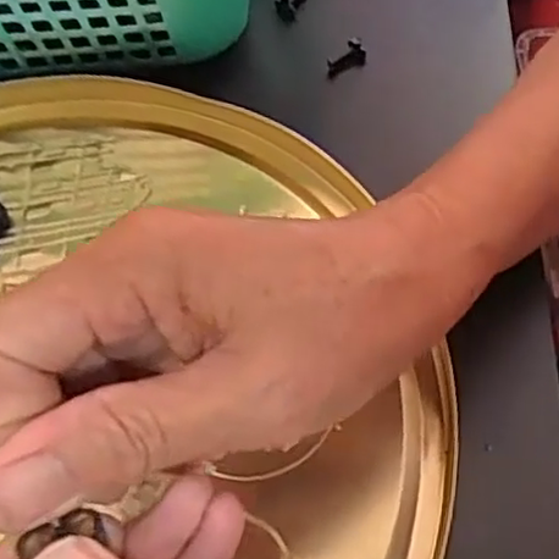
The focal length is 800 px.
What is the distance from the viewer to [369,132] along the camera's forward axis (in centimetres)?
41.2

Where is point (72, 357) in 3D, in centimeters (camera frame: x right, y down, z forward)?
(-4.6, 1.7, 19.5)

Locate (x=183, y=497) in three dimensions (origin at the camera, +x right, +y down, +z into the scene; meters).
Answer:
(-0.021, 0.051, 0.200)

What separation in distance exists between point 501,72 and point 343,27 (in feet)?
0.28

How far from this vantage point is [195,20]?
34.1 centimetres

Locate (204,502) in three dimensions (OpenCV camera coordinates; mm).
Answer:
(-16, 53, 200)

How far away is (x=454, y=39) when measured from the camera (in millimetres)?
393

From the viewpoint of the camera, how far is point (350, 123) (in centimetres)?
41.1

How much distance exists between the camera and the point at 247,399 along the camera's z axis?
19.1 cm

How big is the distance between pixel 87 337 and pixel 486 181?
12.0cm

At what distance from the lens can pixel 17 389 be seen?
193 mm

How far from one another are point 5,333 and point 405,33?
0.28 m

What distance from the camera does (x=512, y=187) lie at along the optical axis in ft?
0.76

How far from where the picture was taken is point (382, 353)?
8.11 inches

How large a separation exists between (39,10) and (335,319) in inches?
7.79

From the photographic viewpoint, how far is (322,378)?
0.20 metres
